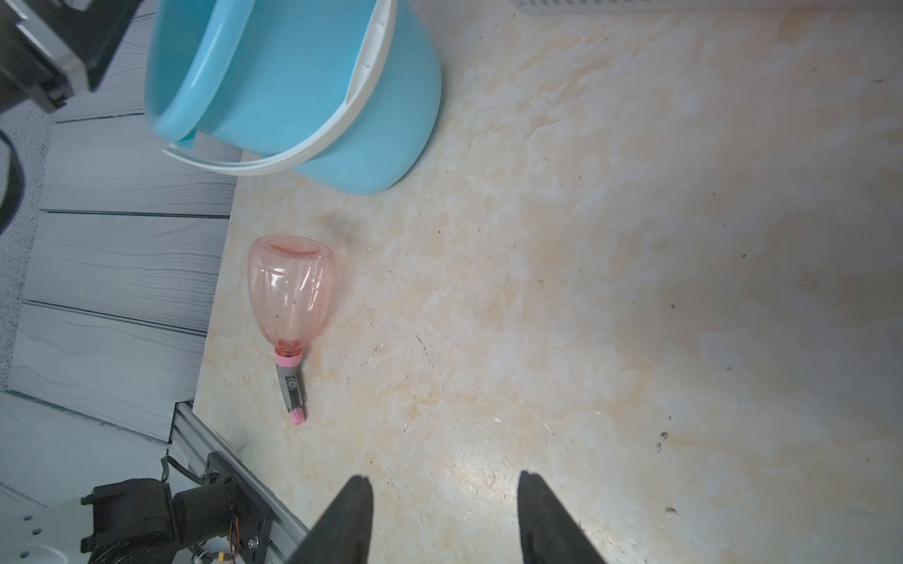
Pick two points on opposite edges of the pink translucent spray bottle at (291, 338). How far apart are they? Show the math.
Real size ≈ 19.7 cm
Edge pixels: (291, 236), (291, 420)
Size in pixels = 420 − 236 = 184 px
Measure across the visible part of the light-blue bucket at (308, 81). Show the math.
Real size ≈ 22.7 cm
Edge pixels: (145, 97), (439, 97)
Size in pixels = 439 − 145 = 294 px
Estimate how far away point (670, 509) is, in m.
0.171
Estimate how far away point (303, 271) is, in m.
0.312
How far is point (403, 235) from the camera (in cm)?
31.1
